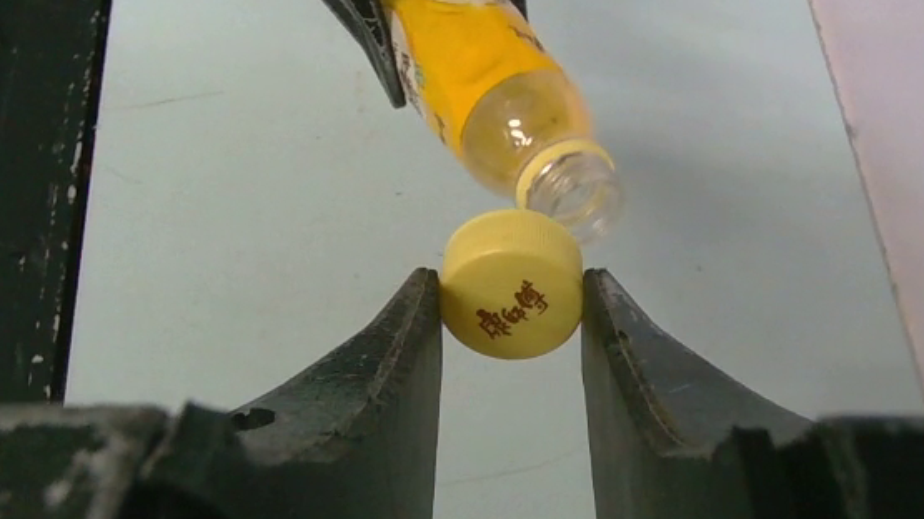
Query: How wide does the yellow cap at (x=511, y=270) measure in centimetres?
Result: Roughly 2.6 cm.
Query: i need the depth for the yellow-orange bottle at (x=491, y=92)
Report lengths in centimetres.
Result: It's about 22.0 cm away.
Query: Please tell me the depth of the yellow cap at (x=511, y=270) as seen from the camera. Report lengths in centimetres.
Result: The camera is 13.2 cm from the yellow cap at (x=511, y=270).
